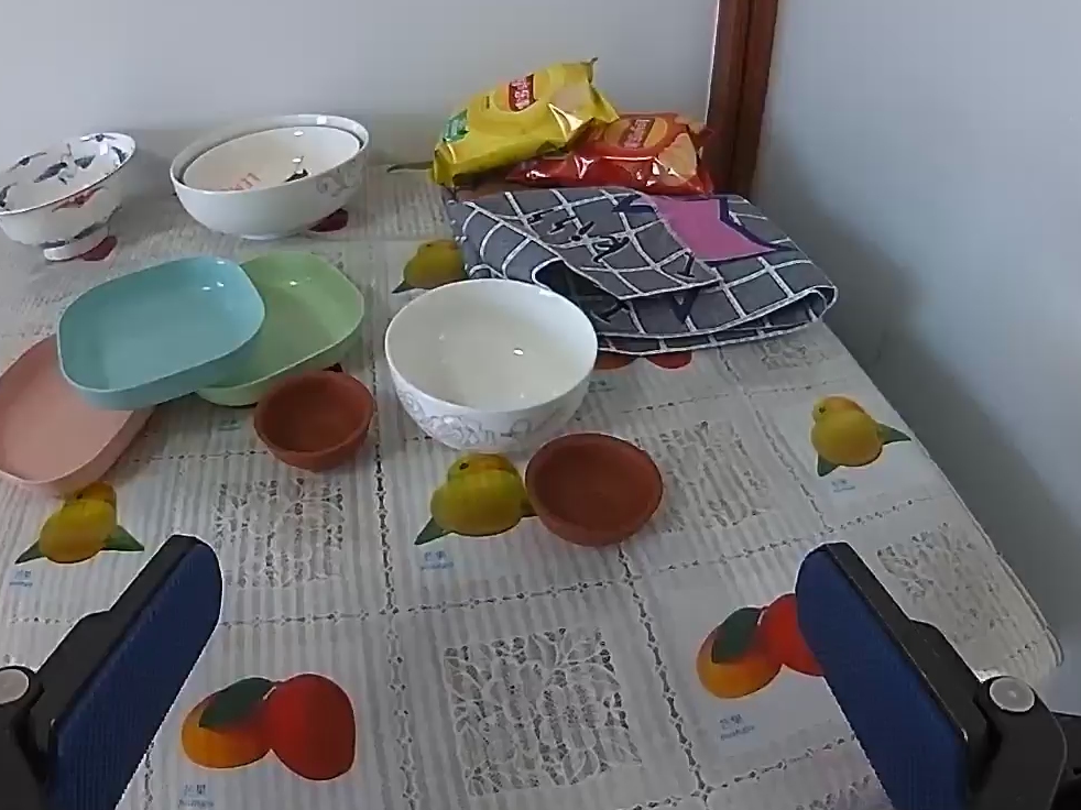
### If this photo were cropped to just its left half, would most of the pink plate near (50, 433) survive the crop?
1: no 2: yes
2

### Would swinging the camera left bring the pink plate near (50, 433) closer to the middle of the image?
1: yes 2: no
1

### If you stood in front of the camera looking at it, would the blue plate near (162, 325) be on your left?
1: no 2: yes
1

